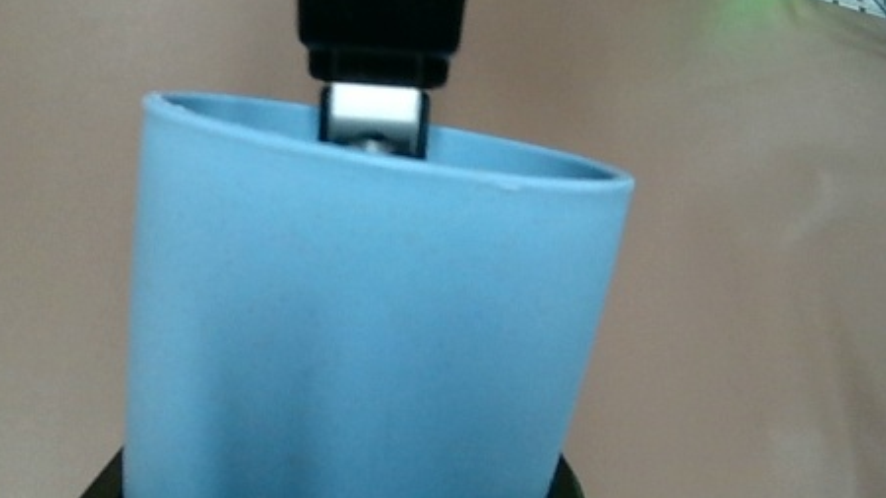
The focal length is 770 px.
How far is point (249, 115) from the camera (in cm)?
13.0
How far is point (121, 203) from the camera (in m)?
0.522
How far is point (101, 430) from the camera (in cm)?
45.8
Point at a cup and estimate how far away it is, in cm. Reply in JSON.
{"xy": [365, 325], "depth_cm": 8.6}
